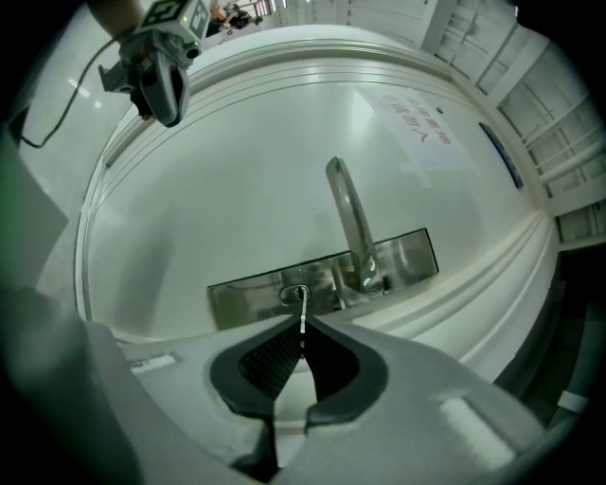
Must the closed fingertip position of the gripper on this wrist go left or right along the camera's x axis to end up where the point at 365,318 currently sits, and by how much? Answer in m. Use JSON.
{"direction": "right", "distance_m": 0.080}

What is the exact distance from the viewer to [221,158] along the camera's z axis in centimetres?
22.4

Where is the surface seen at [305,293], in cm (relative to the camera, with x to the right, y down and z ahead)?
(0.1, 6.1, 16.3)

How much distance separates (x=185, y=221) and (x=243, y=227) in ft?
0.409

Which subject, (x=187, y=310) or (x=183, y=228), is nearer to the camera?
(x=187, y=310)

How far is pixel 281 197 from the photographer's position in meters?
0.200

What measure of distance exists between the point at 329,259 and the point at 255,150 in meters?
0.224

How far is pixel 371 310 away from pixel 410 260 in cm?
8.3

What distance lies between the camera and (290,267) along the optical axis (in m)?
0.178

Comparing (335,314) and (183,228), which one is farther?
(183,228)

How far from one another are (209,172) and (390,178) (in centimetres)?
31.2

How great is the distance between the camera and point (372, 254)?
112 millimetres

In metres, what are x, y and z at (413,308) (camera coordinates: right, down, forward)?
(0.135, 0.083, 0.141)

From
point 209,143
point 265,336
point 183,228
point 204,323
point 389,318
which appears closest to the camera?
point 265,336

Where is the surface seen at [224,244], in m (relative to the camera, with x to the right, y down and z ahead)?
(-0.117, 0.005, 0.194)

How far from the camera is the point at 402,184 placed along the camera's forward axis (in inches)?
7.44

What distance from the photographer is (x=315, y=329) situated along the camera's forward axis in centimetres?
8.5

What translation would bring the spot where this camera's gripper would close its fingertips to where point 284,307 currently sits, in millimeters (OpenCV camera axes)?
(-17, 28, 59)

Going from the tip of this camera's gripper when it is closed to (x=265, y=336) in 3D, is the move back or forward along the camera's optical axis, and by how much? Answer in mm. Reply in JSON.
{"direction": "back", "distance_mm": 35}

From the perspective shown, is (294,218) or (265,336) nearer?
(265,336)

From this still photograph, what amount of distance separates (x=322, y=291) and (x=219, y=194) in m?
0.218

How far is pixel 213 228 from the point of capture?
0.200m

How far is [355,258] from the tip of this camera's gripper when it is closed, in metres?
0.065

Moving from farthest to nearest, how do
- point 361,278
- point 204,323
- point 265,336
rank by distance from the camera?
1. point 204,323
2. point 361,278
3. point 265,336

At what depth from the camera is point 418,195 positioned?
184mm

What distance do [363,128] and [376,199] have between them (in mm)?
152

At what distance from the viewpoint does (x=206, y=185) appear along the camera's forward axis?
0.216m
